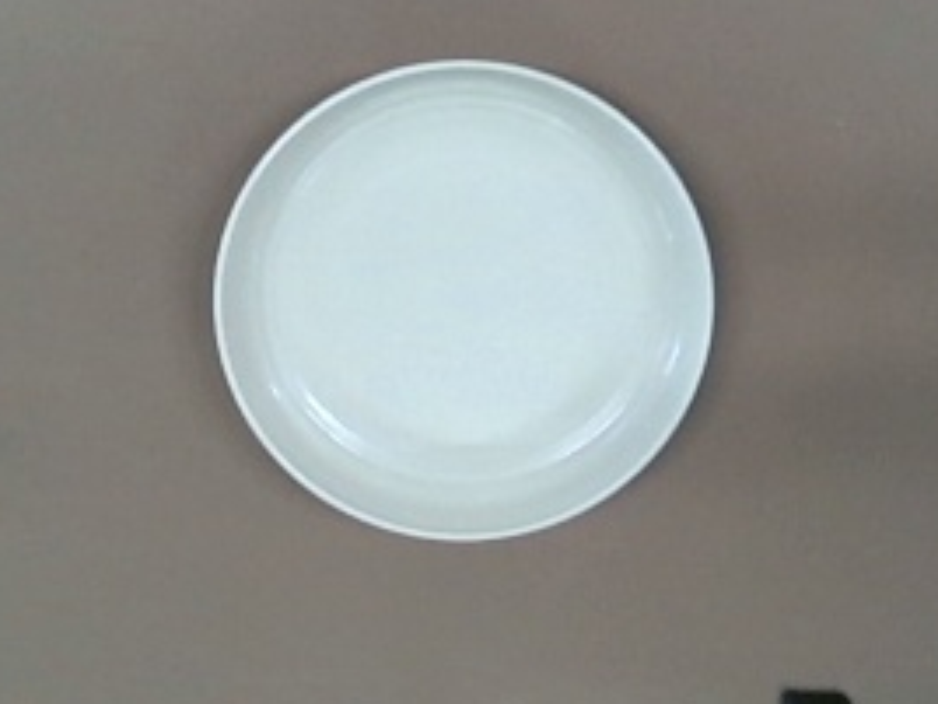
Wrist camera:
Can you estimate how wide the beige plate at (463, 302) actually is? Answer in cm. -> roughly 20.2 centimetres
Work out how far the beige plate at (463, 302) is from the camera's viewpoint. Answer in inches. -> roughly 22.1 inches
